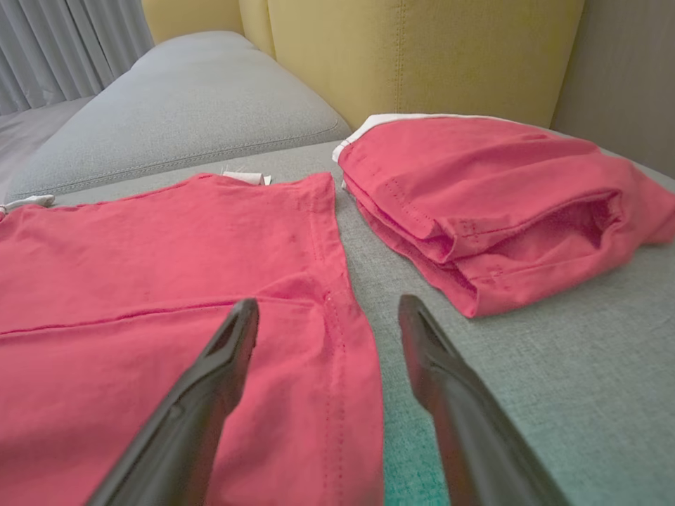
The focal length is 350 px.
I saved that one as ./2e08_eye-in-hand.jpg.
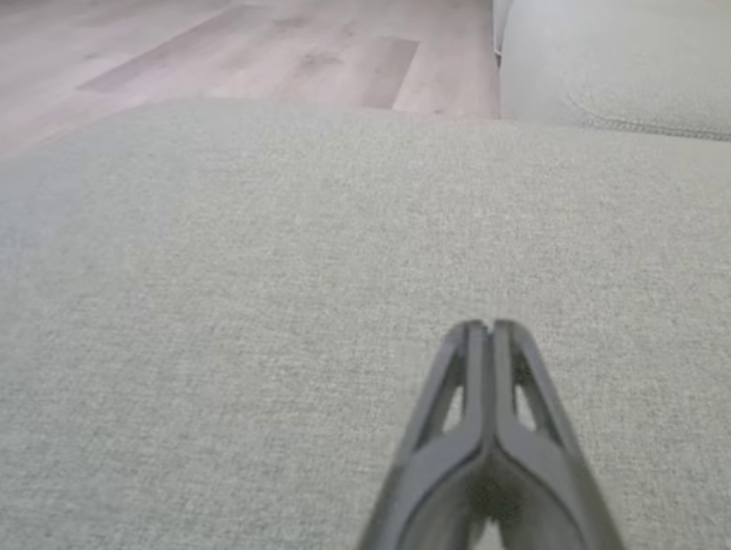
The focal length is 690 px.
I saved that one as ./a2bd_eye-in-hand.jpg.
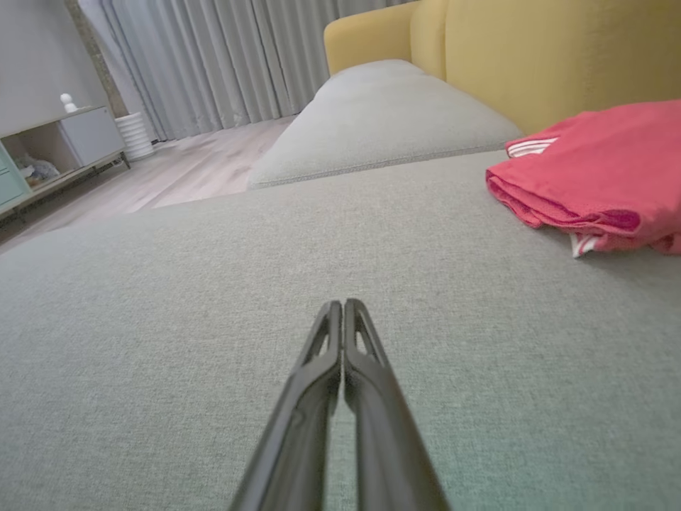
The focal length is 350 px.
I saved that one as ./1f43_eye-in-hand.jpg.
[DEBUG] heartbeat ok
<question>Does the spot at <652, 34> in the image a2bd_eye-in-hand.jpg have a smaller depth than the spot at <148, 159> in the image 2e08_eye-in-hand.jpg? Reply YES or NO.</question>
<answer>NO</answer>
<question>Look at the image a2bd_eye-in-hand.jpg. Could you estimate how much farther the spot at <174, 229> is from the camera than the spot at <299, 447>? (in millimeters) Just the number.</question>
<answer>114</answer>
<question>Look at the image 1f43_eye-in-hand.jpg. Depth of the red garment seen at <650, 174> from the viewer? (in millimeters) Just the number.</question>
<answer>218</answer>
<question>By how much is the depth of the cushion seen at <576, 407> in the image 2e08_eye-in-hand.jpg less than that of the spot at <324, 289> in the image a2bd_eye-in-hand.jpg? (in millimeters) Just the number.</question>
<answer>154</answer>
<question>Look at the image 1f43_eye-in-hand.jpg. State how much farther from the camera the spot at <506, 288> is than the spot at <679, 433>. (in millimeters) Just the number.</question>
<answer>78</answer>
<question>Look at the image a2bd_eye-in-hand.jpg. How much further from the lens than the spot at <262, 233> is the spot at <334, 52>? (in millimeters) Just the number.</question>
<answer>1869</answer>
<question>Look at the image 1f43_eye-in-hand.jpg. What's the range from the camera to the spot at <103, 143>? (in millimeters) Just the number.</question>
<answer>2636</answer>
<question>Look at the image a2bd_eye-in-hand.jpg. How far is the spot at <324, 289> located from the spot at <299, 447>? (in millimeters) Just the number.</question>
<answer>80</answer>
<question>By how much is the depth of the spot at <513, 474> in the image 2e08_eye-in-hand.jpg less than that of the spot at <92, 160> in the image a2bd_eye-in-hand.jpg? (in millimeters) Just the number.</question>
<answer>362</answer>
